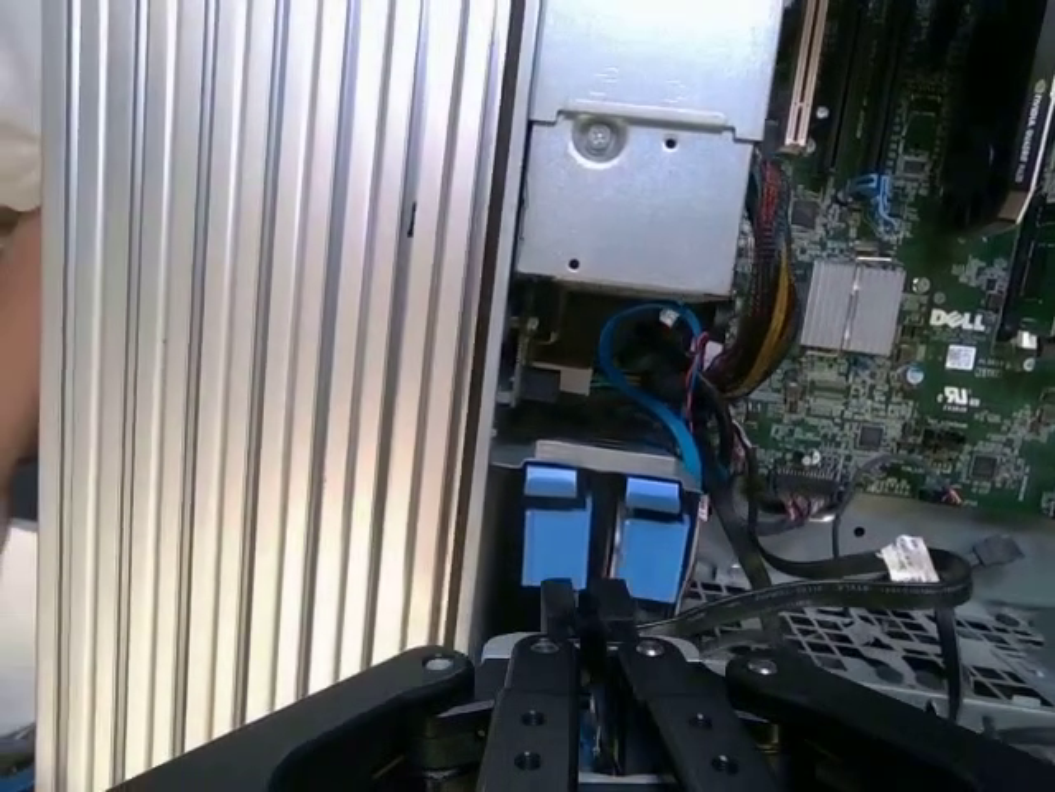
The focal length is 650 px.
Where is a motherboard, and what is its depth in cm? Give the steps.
Location: (940, 375)
Edge pixels: (900, 451), (953, 37)
Span in the image = √((953 - 900)² + (451 - 37)²) = 417 px
Actual span ≈ 19.6 cm
Distance = focal length × actual span / span in the image = 650 × 19.6 / 417 = 30.6 cm
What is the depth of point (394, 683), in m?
0.100
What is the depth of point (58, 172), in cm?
37.1
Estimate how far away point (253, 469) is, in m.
0.391
